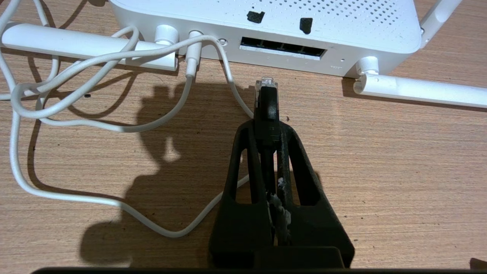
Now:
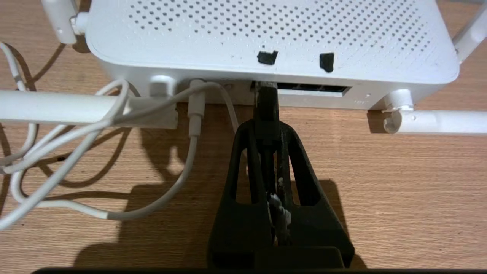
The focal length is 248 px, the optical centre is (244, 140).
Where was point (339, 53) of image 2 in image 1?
[317, 19]
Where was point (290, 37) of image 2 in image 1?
[277, 2]
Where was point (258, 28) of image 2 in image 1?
out of view
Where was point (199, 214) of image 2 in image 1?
[192, 146]
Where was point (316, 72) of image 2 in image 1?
[296, 32]
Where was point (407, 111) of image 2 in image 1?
[372, 74]
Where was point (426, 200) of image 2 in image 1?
[386, 155]
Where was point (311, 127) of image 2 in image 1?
[293, 87]
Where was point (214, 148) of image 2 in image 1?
[207, 96]
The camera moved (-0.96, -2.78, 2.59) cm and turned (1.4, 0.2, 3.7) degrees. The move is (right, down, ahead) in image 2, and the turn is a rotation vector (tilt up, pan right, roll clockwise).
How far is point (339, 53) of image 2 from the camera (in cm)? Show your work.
Match in image 1: (317, 19)
Lens distortion: small
Without the rotation = (317, 19) rotated by (-1.4, -0.2, -3.7) degrees = (308, 22)
Disparity in x = 308 - 339 = -31 px
Pixels from centre = 308 - 244 = 64 px
Depth = (focal length × move right - pixels from centre × move ahead) / disparity = (248 × (-0.96) - 64 × 2.59) / (-31) = (-238.08 - 165.76) / (-31) = -403.84 / (-31) = 13.0 cm
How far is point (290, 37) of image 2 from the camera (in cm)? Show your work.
Match in image 1: (277, 2)
Lens distortion: small
Without the rotation = (277, 2) rotated by (-1.4, -0.2, -3.7) degrees = (267, 8)
Disparity in y = 8 - 37 = -29 px
Pixels from centre = 8 - 140 = -132 px
Depth = (focal length × move down - pixels from centre × move ahead) / disparity = (248 × (-2.78) - (-132) × 2.59) / (-29) = (-689.44 - (-341.88)) / (-29) = -347.56 / (-29) = 12.0 cm
